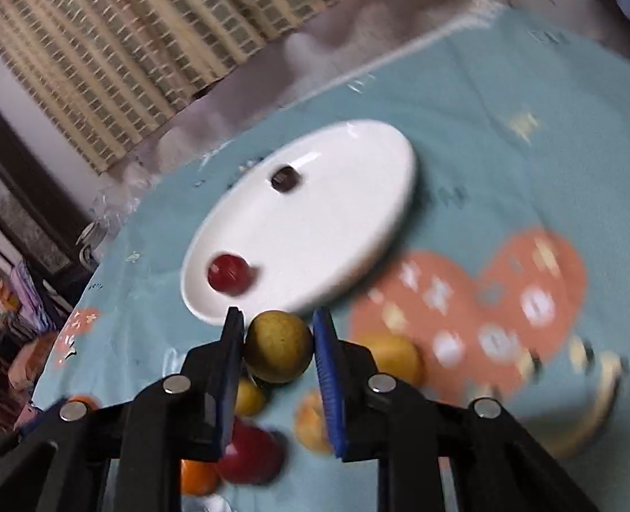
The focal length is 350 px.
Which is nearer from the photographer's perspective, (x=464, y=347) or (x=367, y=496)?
(x=367, y=496)

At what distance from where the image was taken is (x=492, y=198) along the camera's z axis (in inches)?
8.82

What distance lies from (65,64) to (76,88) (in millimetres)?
111

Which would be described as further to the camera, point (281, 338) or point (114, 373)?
point (114, 373)

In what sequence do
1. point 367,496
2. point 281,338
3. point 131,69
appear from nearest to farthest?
point 281,338 < point 367,496 < point 131,69

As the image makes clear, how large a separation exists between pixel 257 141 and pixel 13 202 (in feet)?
5.103

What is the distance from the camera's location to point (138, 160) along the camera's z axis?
1283 mm

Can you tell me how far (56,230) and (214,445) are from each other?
1746 mm

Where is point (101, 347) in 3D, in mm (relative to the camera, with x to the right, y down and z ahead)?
(-289, 132, 407)

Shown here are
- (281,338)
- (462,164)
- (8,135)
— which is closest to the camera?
(281,338)

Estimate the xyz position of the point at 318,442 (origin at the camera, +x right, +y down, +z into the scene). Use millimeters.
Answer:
(4, 99, 167)

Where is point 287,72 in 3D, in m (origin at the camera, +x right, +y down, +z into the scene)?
(-0.077, -0.582, 1.004)

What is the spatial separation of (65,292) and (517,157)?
2.203m

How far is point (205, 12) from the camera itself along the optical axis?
0.759m

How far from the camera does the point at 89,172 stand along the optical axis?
133.9 cm

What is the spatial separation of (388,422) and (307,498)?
0.144 meters

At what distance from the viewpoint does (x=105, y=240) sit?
1044mm

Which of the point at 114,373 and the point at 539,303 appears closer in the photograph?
the point at 539,303

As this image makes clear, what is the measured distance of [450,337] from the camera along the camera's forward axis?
0.185m

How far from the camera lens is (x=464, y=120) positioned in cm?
29.4

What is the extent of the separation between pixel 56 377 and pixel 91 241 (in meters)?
0.724

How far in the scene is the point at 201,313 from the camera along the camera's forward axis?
0.283m

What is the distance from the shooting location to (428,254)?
235mm
